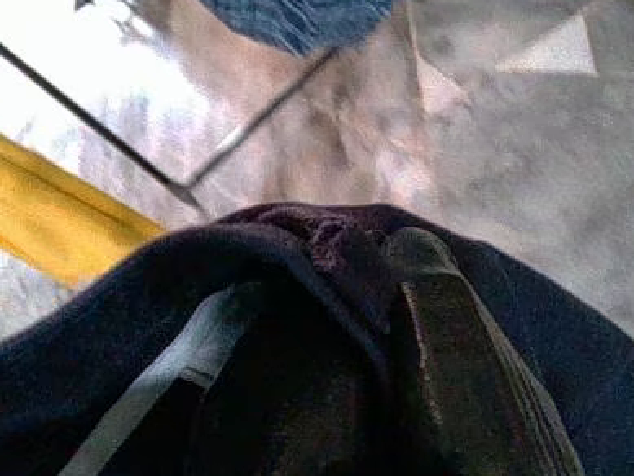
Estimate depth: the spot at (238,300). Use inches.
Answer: Roughly 3.0 in.
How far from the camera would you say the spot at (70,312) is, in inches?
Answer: Its depth is about 3.1 in.
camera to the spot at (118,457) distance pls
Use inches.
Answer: Maybe 3.2 in.
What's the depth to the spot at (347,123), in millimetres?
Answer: About 1086 mm.
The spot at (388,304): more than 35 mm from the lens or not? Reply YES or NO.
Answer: YES
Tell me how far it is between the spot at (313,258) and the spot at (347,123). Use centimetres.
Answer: About 103.5 cm, straight-line.
